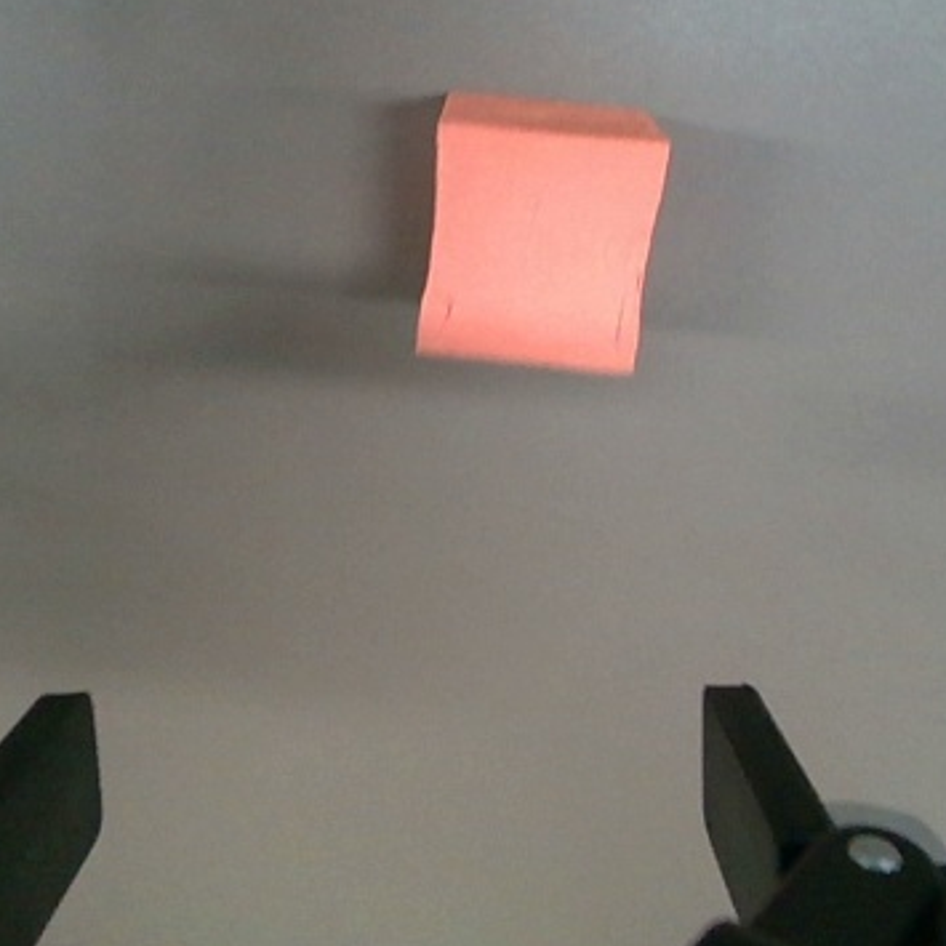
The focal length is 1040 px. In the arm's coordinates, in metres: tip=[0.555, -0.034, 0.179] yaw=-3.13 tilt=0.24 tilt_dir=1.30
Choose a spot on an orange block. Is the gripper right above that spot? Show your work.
Orange block: at (550, 185)
Going straight down, the gripper lands at: (471, 318)
Error right in the picture ≈ 0.025 m
Error up in the picture ≈ 0.055 m
Picture right, in the arm's axes = (cos(yaw), sin(yaw)) = (cos(-3.13), sin(-3.13)) = (-1.000, -0.012)
Picture up, in the arm's axes = (-sin(yaw), cos(yaw)) = (0.012, -1.000)
Move = error right × picture right + error up × picture up = 0.025 × (-1.000, -0.012) + 0.055 × (0.012, -1.000) = (-0.024, -0.055) m
Goal = tip + move = (0.555, -0.034) + (-0.024, -0.055) = (0.531, -0.089) m
Length of the move = √((-0.024)² + (-0.055)²) = 0.060 m
Lined up (within 0.02 m)? 0.060 ≥ 0.02, so no
